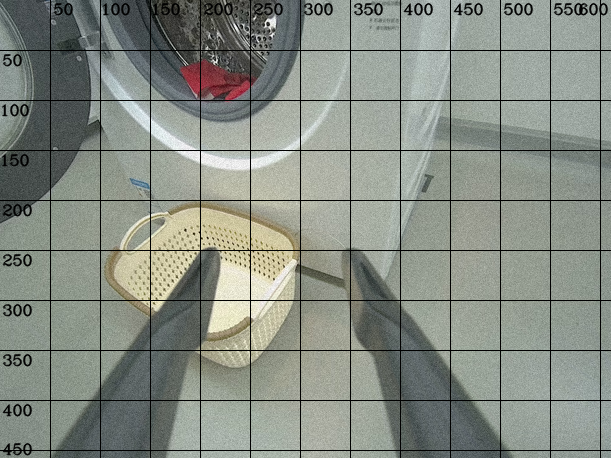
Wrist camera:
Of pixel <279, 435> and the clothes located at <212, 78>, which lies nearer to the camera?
pixel <279, 435>
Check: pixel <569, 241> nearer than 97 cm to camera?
yes
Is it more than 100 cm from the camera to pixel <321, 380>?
no
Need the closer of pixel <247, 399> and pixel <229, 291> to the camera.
pixel <247, 399>
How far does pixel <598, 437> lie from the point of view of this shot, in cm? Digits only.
42.7
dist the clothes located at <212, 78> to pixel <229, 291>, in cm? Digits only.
39.6
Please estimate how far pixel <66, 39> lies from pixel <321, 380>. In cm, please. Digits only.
66.2
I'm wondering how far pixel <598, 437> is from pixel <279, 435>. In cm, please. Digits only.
43.8
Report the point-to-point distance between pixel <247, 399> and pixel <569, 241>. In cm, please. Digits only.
74.4
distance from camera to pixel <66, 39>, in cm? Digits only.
45.1
